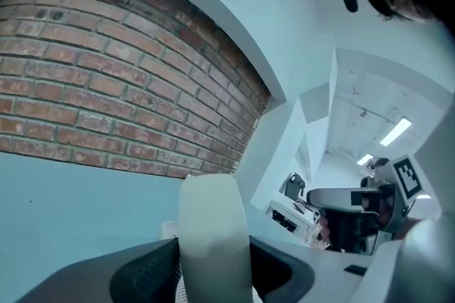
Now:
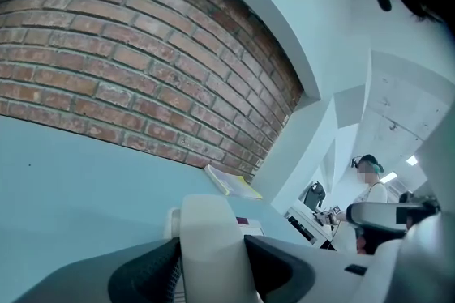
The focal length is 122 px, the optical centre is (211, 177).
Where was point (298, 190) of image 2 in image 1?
[276, 184]
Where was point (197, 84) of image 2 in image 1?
[170, 104]
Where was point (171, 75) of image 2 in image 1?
[145, 99]
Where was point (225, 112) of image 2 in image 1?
[198, 125]
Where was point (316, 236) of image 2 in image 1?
[299, 225]
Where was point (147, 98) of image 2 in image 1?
[125, 122]
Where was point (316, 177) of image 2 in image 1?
[293, 168]
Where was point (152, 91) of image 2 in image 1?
[129, 116]
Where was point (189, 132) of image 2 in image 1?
[167, 148]
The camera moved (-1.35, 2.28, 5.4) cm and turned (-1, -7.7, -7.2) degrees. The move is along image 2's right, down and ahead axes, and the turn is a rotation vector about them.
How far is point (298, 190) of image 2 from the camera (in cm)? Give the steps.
In image 1: (276, 184)
Lens distortion: too large to triangulate
Estimated depth: about 76.3 cm
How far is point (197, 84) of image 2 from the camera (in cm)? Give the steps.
In image 1: (170, 104)
Lens distortion: too large to triangulate
Estimated depth: about 34.7 cm
